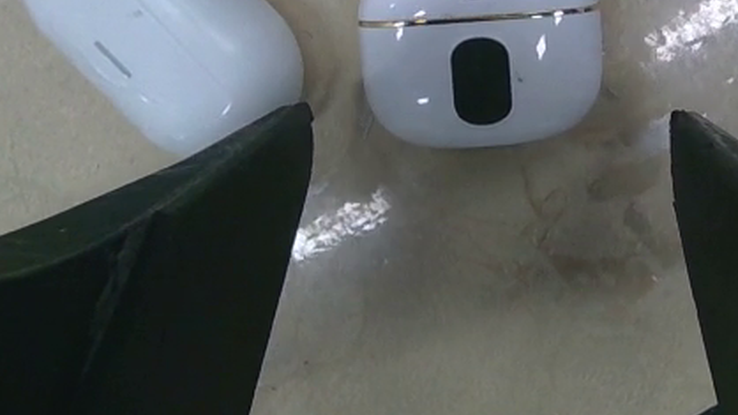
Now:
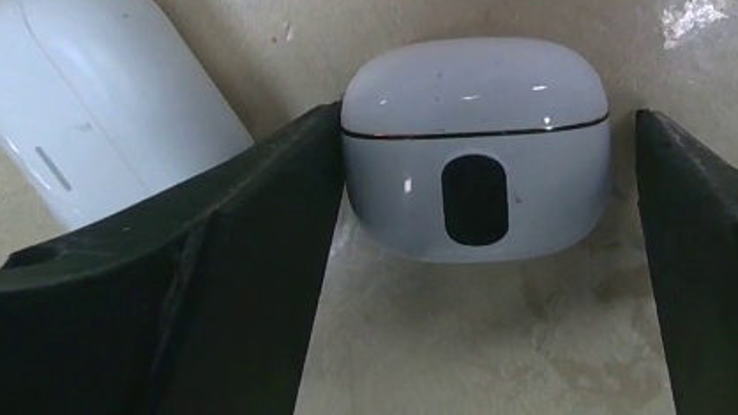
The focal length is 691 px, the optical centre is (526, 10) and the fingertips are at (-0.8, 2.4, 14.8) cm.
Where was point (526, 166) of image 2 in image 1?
[527, 48]
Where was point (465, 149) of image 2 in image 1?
[471, 33]
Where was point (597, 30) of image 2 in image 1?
out of view
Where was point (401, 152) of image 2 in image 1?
[413, 38]
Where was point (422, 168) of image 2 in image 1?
[433, 52]
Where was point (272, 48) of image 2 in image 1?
out of view
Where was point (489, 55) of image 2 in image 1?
out of view
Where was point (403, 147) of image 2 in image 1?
[415, 32]
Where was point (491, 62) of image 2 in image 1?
out of view
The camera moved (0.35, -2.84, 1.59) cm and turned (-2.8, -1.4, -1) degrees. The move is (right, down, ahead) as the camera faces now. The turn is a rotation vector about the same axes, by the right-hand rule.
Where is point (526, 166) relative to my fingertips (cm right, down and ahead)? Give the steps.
Match in image 1: (527, 48)
Lens distortion: small
Corrected for the turn = (527, 48) rotated by (2.8, 1.4, 1) degrees = (544, 14)
Disparity in y = 14 - 166 = -152 px
Pixels from centre = 14 - 10 = 4 px
Depth = (focal length * move down - pixels from centre * move ahead) / disparity = (691 * (-2.84) - 4 * 1.59) / (-152) = (-1962.44 - 6.36) / (-152) = -1968.8 / (-152) = 13.0 cm
Right of the camera = (x - centre x) * depth / focal length = (526 - 526) * 13.0 / 691 = 0.0 cm
Down from the camera = (y - centre y) * depth / focal length = (166 - 10) * 13.0 / 691 = 2.9 cm
Offset = (right, down, depth) - fingertips = (0.0, 2.9, 13.0) - (-0.8, 2.4, 14.8) = (0.8, 0.5, -1.8) cm
Between the fingers? maybe
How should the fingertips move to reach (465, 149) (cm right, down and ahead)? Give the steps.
Match in image 1: (471, 33)
Lens distortion: small
Corrected for the turn = (471, 33) rotated by (2.8, 1.4, 1) degrees = (488, -2)
Disparity in y = -2 - 149 = -151 px
Pixels from centre = -2 - 10 = -12 px
Depth = (focal length * move down - pixels from centre * move ahead) / disparity = (691 * (-2.84) - (-12) * 1.59) / (-151) = (-1962.44 - (-19.08)) / (-151) = -1943.36 / (-151) = 12.9 cm
Right of the camera = (x - centre x) * depth / focal length = (465 - 526) * 12.9 / 691 = -1.1 cm
Down from the camera = (y - centre y) * depth / focal length = (149 - 10) * 12.9 / 691 = 2.6 cm
Offset = (right, down, depth) - fingertips = (-1.1, 2.6, 12.9) - (-0.8, 2.4, 14.8) = (-0.3, 0.2, -1.9) cm
Between the fingers? maybe
